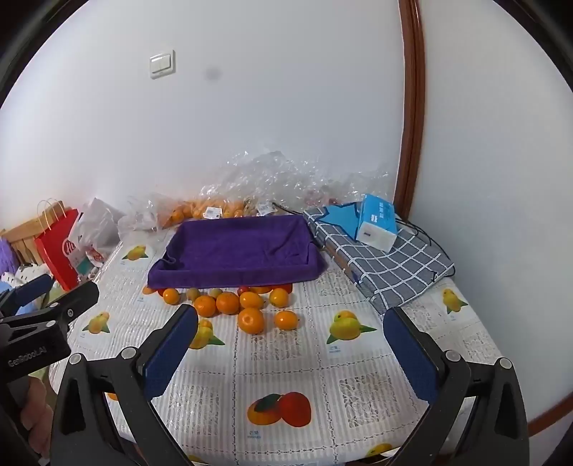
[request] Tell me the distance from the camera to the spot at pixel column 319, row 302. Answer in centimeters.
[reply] 38.5 cm
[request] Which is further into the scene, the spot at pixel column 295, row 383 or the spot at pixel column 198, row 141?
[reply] The spot at pixel column 198, row 141
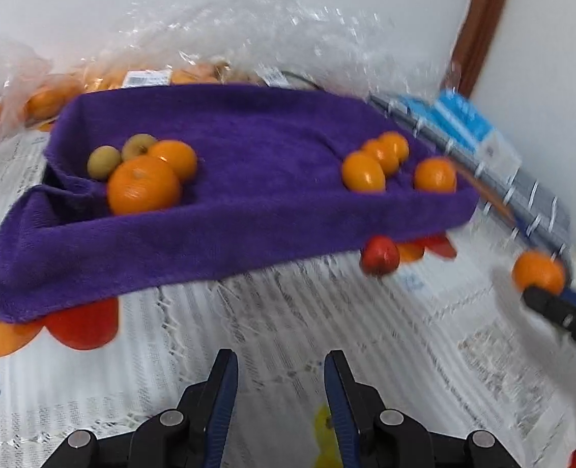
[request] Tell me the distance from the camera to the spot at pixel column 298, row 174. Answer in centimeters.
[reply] 24.0 cm
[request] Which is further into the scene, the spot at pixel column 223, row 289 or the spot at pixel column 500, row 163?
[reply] The spot at pixel column 500, row 163
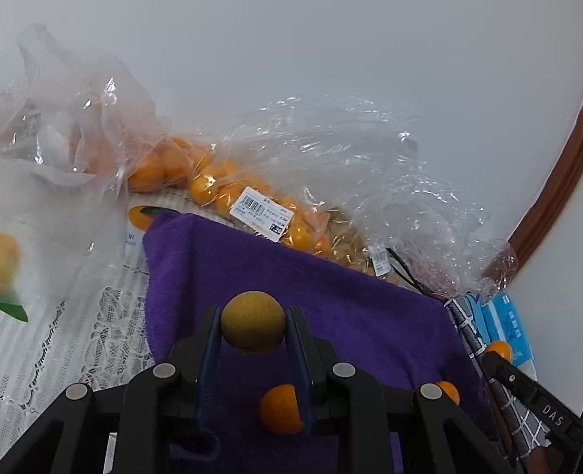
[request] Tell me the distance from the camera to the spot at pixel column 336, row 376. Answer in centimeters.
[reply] 7.8 cm
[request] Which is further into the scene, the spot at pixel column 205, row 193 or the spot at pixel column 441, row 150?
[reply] The spot at pixel column 441, row 150
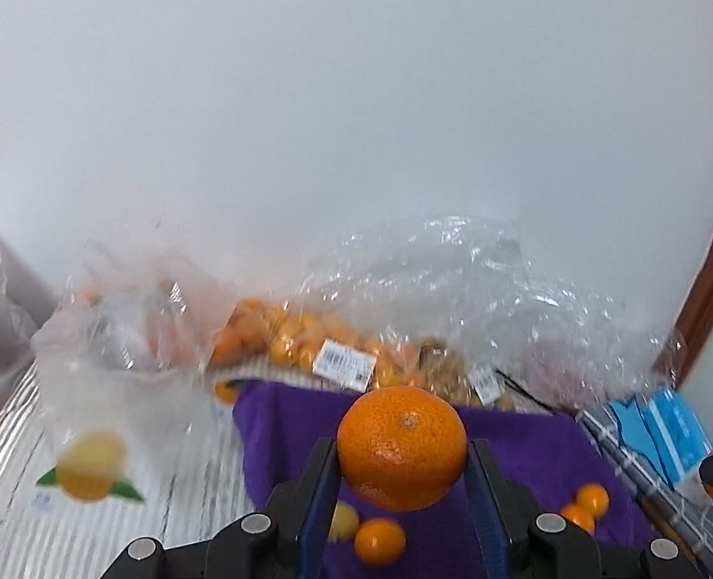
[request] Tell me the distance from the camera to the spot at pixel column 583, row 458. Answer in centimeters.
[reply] 32.6 cm
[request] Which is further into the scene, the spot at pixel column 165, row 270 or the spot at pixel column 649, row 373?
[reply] The spot at pixel column 649, row 373
